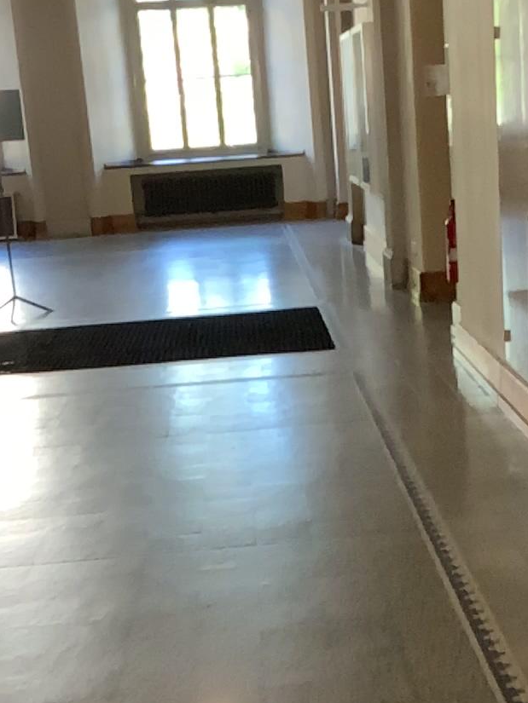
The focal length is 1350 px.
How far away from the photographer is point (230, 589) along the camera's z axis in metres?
4.38

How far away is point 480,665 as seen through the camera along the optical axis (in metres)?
3.64

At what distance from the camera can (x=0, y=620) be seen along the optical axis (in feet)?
14.0

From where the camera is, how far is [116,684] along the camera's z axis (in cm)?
371
